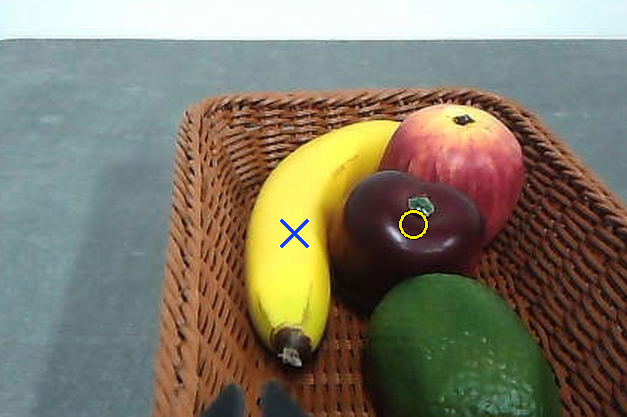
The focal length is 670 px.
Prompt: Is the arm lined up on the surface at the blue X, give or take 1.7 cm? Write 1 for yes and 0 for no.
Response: 0

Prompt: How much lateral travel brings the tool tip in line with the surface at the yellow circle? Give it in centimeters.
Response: right by 6.3

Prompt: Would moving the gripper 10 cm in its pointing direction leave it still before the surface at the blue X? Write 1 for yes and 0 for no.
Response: 1

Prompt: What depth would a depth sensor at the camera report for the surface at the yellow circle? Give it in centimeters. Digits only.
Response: 27.0

